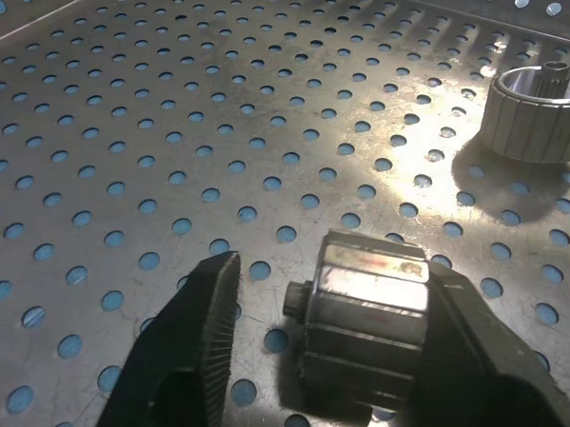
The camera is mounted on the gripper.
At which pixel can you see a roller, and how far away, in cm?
(365, 312), 8 cm
